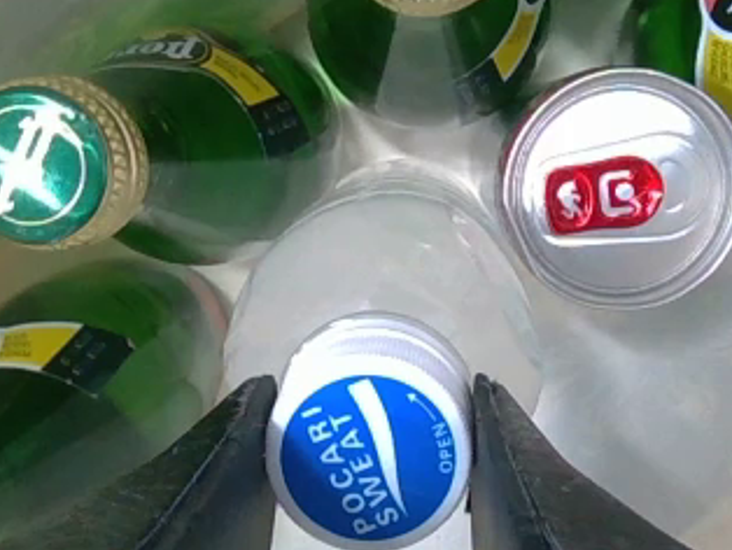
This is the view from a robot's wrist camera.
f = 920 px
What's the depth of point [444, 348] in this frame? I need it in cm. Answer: 13.7 centimeters.
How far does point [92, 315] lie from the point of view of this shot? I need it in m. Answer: 0.247 meters.
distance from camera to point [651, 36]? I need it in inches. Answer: 9.3 inches.
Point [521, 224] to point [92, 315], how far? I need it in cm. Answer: 12.0 centimeters.
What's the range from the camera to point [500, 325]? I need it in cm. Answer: 16.8 centimeters.
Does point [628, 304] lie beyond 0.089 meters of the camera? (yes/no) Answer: Yes.
